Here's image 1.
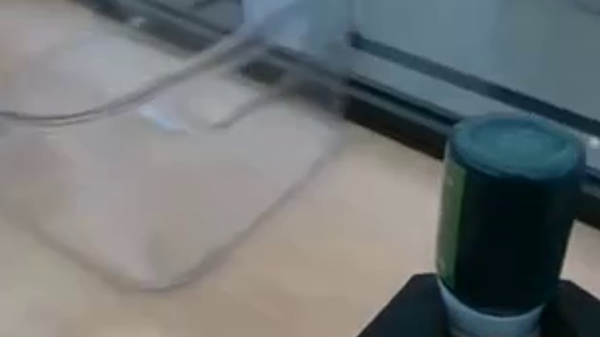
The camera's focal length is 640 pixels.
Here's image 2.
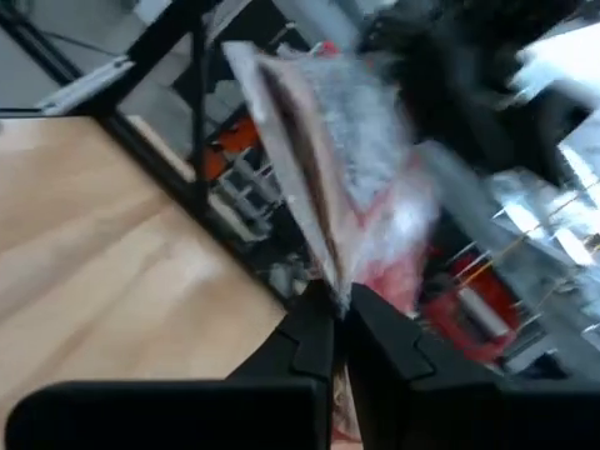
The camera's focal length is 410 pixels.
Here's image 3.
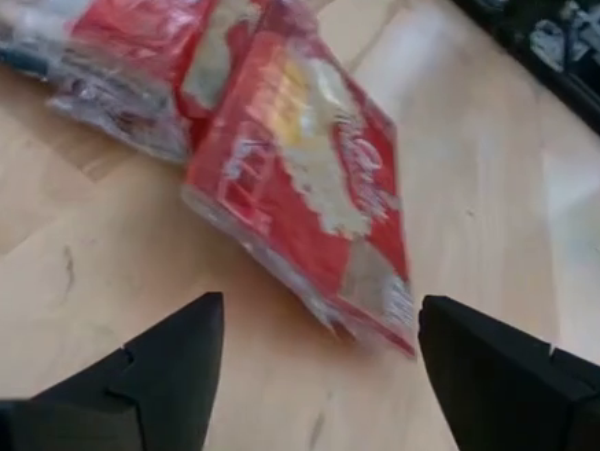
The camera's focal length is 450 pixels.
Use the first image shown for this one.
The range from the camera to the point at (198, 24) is 44.1 cm.
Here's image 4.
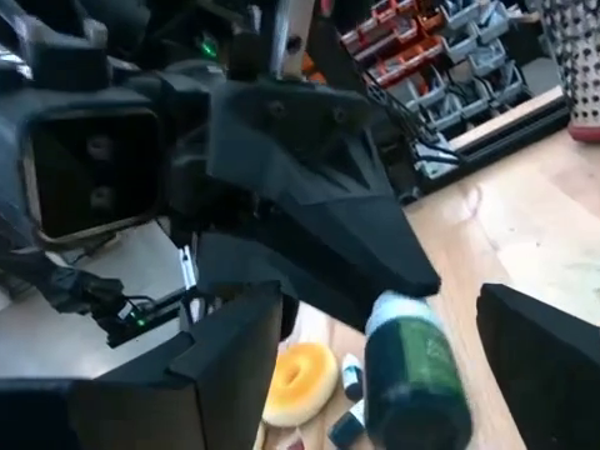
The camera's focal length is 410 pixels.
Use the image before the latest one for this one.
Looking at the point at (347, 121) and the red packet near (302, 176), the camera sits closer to the red packet near (302, 176).
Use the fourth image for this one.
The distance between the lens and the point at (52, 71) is 13.0 cm.
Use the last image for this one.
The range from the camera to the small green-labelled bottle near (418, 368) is 7.4 cm.
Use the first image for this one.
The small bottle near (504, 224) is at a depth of 8.0 cm.
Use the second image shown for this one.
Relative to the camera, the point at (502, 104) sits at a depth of 27.3 cm.
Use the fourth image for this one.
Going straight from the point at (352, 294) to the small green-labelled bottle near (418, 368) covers 4.3 cm.
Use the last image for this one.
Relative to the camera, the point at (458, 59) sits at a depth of 190.4 cm.
